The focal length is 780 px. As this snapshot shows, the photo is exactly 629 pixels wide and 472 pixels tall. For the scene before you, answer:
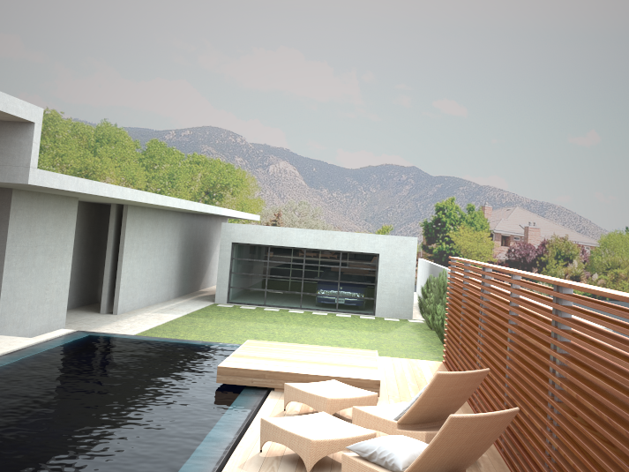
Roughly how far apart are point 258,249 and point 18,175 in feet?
52.5

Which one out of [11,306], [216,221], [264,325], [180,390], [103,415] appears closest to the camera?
[103,415]

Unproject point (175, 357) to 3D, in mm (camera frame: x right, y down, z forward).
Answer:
(-2036, 1766, 11645)

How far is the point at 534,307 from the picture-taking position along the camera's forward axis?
21.2 ft

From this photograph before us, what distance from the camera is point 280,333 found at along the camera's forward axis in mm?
20144

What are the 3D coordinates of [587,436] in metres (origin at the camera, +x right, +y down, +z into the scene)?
(1.65, 1.20, 4.83)

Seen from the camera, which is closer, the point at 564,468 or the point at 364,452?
the point at 564,468

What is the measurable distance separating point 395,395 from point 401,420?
2.78 meters

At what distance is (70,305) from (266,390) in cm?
1361

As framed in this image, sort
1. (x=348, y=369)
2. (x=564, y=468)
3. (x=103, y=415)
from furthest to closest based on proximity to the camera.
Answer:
(x=348, y=369) > (x=103, y=415) > (x=564, y=468)

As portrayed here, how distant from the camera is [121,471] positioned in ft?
20.7

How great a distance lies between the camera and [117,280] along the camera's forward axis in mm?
21394

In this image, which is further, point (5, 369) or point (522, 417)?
point (5, 369)

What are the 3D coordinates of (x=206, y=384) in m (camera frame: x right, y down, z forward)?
(-1.33, 1.82, 9.90)

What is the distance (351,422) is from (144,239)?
52.1 feet

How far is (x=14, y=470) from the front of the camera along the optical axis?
20.1 feet

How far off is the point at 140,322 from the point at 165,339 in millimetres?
7050

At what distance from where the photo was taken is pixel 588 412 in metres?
4.98

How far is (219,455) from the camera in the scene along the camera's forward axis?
22.7 ft

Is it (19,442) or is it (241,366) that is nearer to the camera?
(19,442)

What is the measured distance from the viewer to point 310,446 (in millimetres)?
6494

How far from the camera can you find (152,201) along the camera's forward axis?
18.2 meters

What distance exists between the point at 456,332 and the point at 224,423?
15.0 feet
